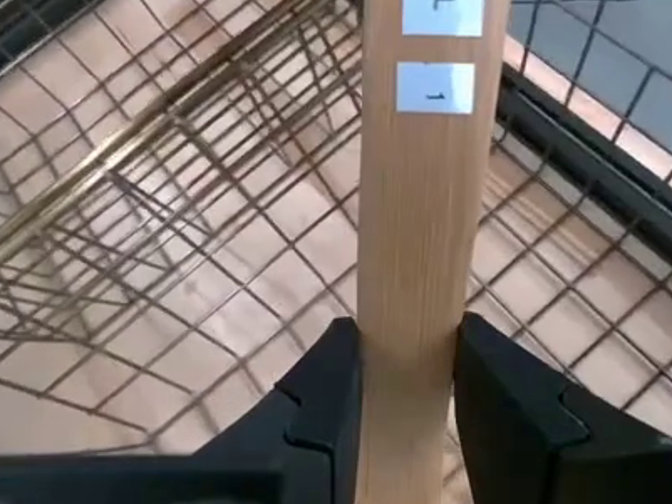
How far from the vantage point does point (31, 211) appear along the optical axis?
179 millimetres

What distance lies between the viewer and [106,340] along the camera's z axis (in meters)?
0.279

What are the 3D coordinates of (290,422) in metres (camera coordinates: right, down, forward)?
(-0.005, 0.020, 0.064)

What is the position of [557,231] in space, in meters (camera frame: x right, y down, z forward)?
(0.101, -0.009, 0.242)

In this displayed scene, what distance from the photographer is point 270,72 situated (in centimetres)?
30.6

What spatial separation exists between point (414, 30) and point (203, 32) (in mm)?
292

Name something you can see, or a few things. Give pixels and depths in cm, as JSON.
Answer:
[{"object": "pale wooden utensil", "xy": [419, 159], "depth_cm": 9.4}]

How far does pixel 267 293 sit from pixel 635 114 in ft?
0.627

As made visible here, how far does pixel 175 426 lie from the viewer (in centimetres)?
25.8

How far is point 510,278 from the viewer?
241 mm

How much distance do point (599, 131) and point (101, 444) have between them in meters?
0.274

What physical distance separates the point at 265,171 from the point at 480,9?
0.218 meters

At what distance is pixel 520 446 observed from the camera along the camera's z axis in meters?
0.067

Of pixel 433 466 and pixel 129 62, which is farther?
pixel 129 62

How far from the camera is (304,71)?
1.010ft

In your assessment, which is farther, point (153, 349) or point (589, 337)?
point (153, 349)

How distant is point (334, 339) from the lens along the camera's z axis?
93mm

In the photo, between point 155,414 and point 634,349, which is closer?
point 634,349
